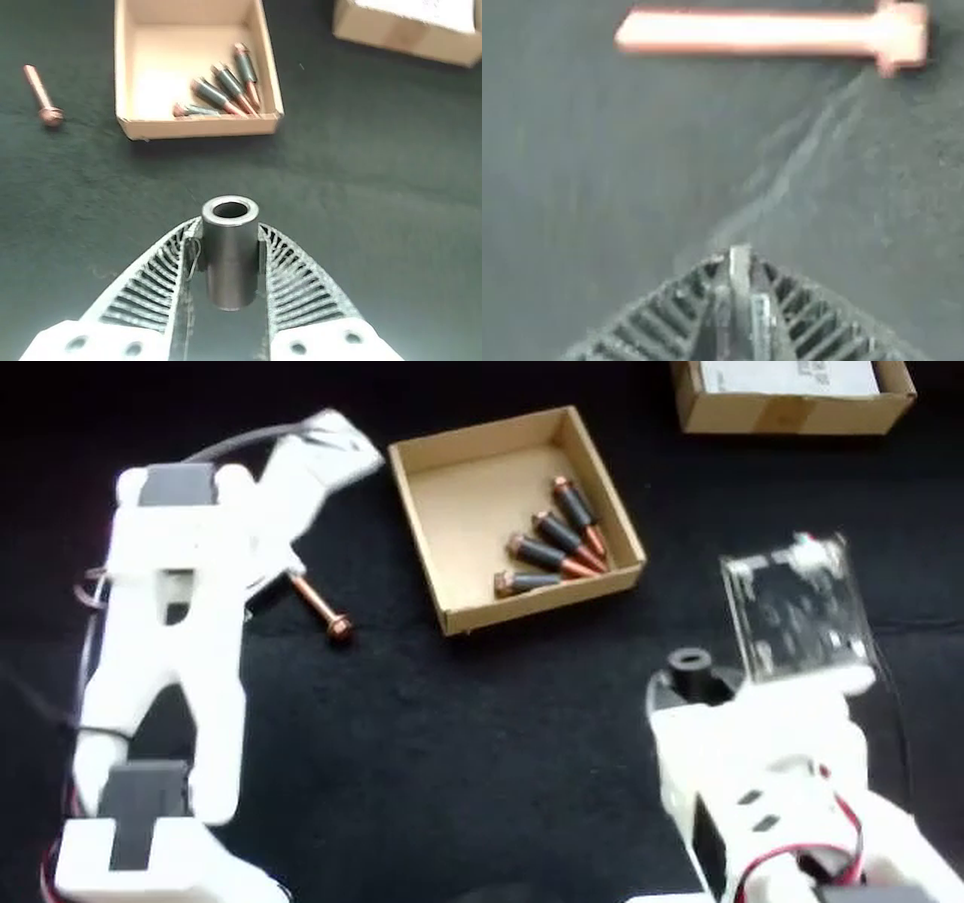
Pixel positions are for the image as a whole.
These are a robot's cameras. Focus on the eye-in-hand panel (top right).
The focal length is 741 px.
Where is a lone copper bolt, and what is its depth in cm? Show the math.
Position in the image: (765, 31)
Edges: (615, 34), (928, 34)
Span in pixels = 928 - 615 = 313 px
Physical span ≈ 7.4 cm
Distance = focal length × physical span / span in pixels = 741 × 7.4 / 313 = 17.5 cm
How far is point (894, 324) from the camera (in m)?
0.205
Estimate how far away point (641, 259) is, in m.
0.203
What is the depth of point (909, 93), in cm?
17.9
